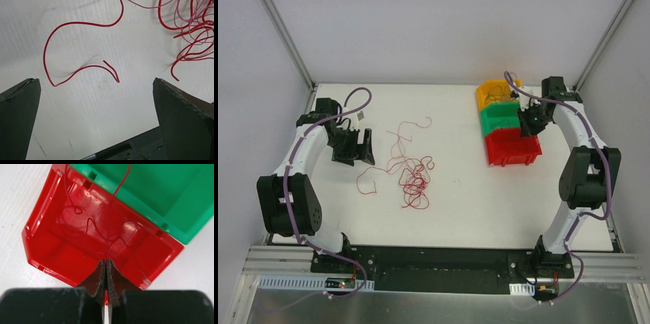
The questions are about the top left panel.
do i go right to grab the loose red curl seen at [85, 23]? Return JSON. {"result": false}
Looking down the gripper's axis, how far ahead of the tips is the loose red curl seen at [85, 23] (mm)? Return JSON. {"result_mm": 99}
